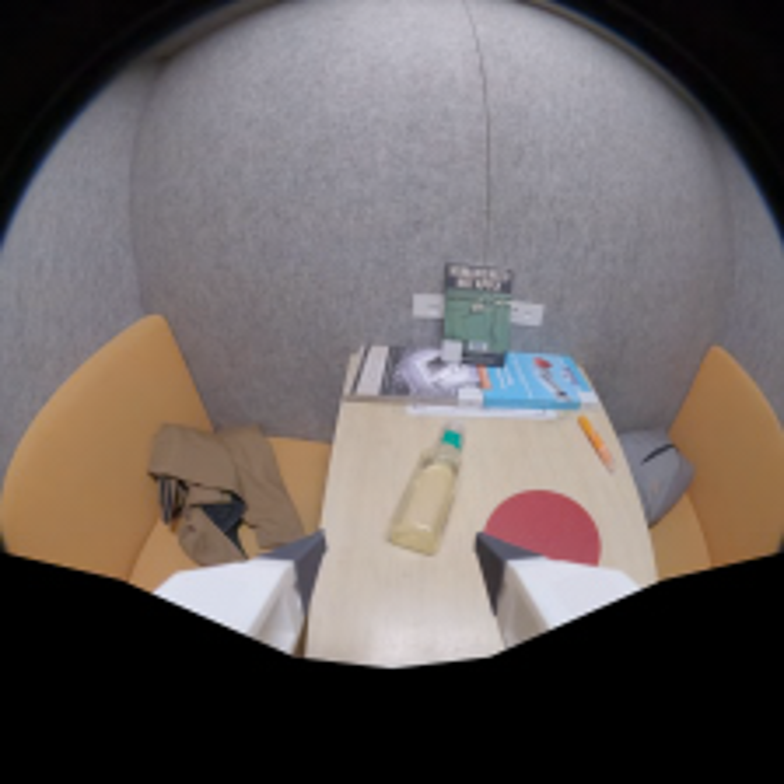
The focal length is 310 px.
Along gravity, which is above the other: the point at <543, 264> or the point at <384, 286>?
point at <543, 264>
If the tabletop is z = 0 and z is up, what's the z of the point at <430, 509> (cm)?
4.8
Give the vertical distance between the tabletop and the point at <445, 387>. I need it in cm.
2.3
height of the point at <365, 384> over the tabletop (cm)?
2.4
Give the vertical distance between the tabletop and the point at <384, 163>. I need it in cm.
43.5
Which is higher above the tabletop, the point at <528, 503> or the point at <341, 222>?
point at <341, 222>
